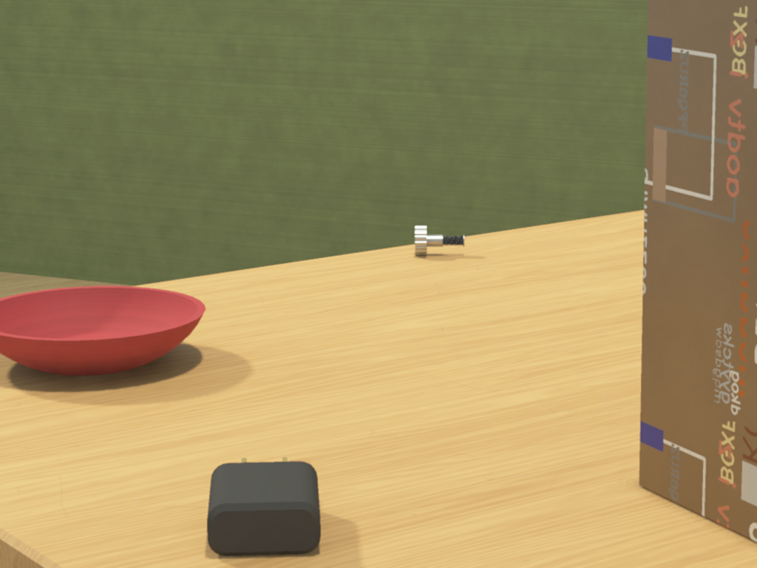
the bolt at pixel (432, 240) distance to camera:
0.985m
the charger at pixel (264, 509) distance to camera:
0.582m
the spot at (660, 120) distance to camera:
0.611m
